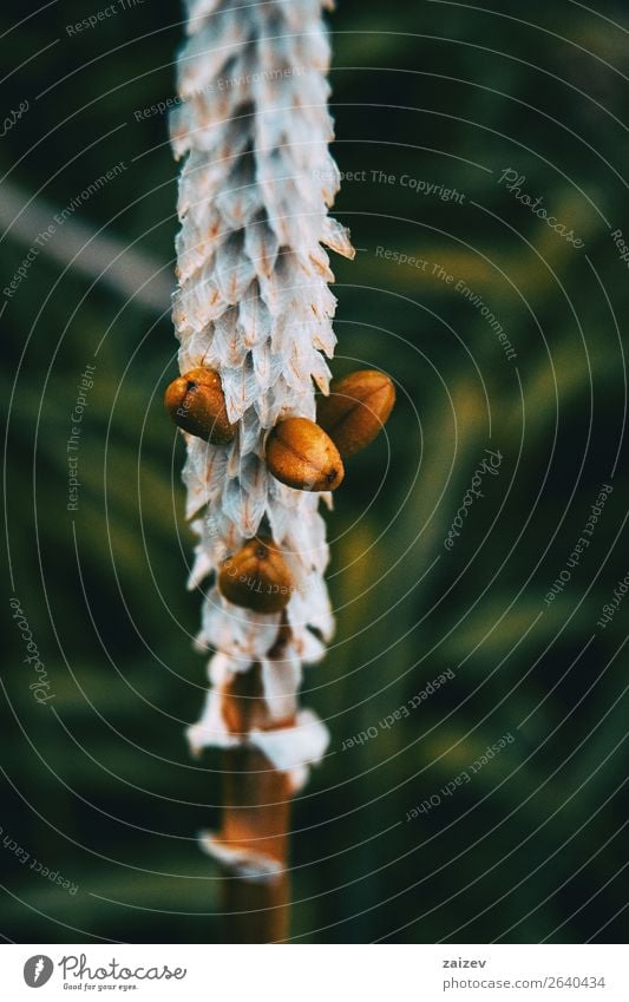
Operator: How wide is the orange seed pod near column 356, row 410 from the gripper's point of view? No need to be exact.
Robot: 1 centimetre
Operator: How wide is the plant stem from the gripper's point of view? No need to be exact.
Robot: 1 centimetre
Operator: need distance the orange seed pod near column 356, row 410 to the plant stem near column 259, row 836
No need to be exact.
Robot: 8 centimetres
